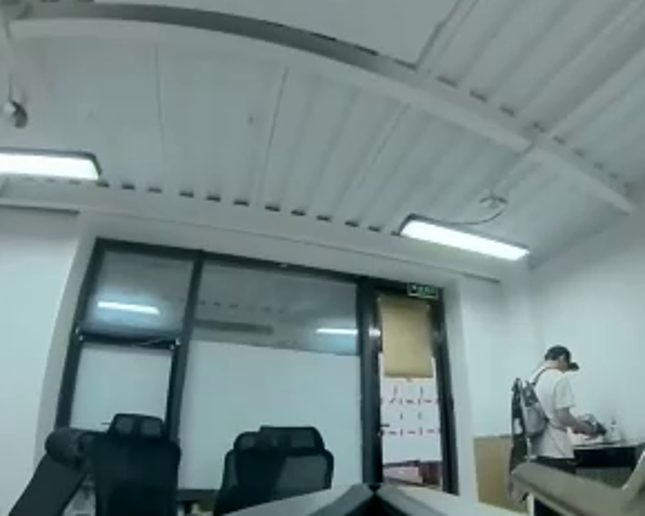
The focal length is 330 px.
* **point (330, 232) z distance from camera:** 3.1 m
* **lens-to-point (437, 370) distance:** 3.1 m
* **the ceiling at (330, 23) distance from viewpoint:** 1.3 m
